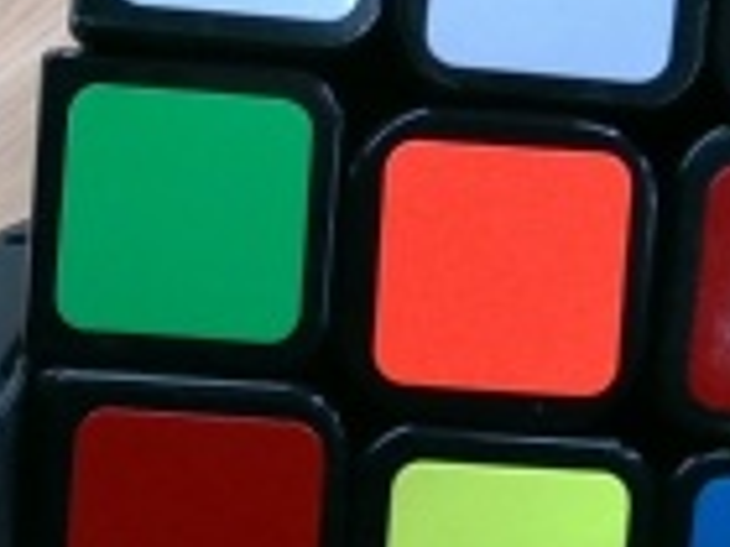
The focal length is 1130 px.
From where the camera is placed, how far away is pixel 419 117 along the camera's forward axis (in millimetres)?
75

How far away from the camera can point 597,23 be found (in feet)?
0.244

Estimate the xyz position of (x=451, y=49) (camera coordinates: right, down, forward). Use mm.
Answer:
(6, -15, 74)

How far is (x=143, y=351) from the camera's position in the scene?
0.075m

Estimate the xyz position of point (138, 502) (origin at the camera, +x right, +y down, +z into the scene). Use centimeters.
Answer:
(-1.5, 1.5, 7.5)

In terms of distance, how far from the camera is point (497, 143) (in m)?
0.075

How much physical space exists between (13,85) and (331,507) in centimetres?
22.1

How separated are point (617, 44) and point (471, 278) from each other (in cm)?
1.8

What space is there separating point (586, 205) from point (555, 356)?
1.0cm

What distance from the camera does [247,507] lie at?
0.075 meters

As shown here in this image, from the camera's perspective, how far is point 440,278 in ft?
0.247

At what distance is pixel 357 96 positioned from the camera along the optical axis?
7.7 cm

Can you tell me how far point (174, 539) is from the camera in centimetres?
7.6

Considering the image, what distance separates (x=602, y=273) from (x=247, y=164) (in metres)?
0.025

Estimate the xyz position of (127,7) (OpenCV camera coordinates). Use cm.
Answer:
(-1.5, -1.7, 7.3)

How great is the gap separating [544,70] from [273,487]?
1.30 inches

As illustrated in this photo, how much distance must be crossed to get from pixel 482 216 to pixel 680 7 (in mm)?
19

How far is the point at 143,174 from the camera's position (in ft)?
0.243
